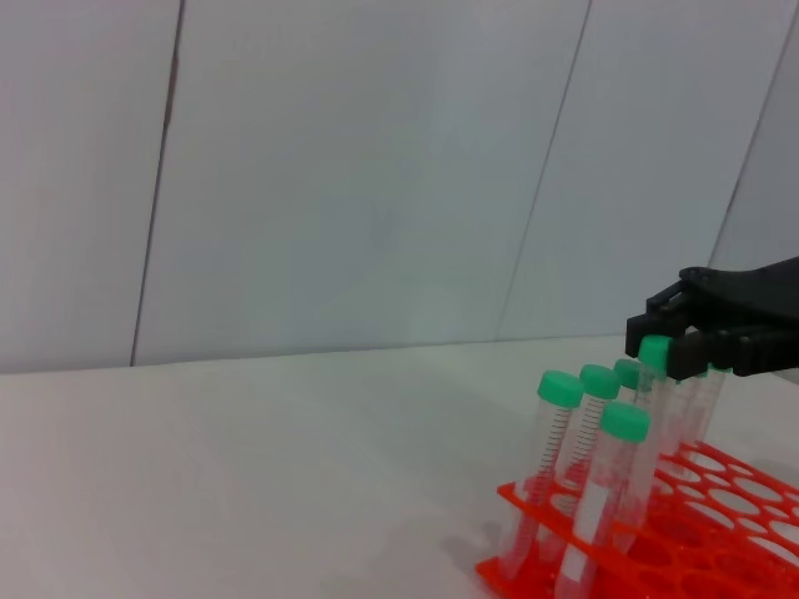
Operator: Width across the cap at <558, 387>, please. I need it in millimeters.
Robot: 19 mm.
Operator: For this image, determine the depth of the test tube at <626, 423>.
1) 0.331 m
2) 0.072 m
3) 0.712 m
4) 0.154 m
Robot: 1
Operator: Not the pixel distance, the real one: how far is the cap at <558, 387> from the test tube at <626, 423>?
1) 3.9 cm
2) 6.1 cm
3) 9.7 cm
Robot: 1
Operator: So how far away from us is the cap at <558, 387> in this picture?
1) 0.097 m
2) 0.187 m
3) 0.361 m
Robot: 3
